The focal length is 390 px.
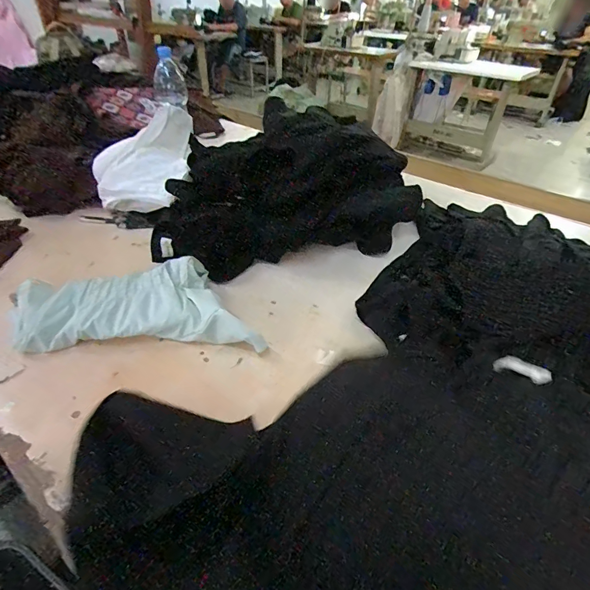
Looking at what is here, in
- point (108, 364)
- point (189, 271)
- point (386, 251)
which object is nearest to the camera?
point (108, 364)

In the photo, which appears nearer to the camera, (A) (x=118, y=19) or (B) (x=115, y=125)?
(B) (x=115, y=125)

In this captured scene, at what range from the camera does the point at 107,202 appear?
905 mm

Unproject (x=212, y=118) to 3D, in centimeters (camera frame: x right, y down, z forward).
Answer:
(-29.4, -62.6, 136.7)

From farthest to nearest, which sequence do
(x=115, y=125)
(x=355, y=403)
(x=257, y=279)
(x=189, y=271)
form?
1. (x=115, y=125)
2. (x=257, y=279)
3. (x=189, y=271)
4. (x=355, y=403)

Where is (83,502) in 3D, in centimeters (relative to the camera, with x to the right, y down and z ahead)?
(-23.5, 23.1, 42.9)

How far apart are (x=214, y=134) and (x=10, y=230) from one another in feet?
2.534

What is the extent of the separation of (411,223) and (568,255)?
308 millimetres

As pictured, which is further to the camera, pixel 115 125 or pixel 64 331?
pixel 115 125

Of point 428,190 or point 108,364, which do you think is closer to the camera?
point 108,364

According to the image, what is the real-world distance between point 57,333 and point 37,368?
5.8 centimetres

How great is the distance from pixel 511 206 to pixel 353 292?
1.793ft

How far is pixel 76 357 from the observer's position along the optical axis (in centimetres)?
59.6

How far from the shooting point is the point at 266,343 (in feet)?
2.032

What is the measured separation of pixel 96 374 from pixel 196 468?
0.735ft

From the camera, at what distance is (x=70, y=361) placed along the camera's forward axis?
593mm

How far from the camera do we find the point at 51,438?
1.659ft

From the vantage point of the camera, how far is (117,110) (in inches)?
49.26

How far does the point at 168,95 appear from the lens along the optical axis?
98.8 cm

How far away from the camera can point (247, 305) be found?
693 millimetres

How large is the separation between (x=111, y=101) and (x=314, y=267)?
0.938 meters

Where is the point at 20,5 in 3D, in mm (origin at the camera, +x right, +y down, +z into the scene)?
(-1352, -1425, 1900)

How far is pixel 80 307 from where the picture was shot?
633 mm
